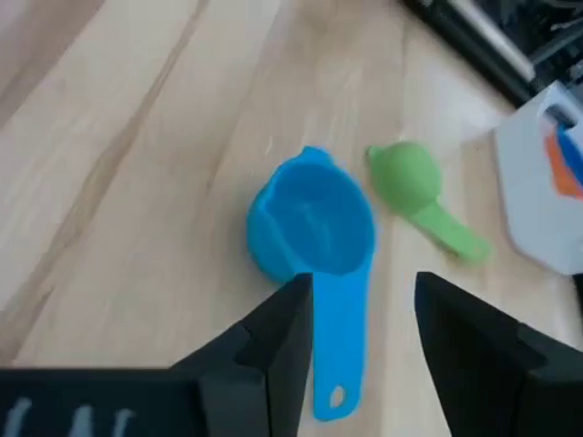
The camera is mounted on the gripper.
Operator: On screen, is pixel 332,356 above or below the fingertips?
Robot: below
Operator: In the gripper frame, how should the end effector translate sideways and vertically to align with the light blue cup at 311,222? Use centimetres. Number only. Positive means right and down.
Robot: -1.9, 3.1
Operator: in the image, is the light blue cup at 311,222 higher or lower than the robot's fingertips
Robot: higher
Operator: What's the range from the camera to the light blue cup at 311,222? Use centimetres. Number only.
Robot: 24.5
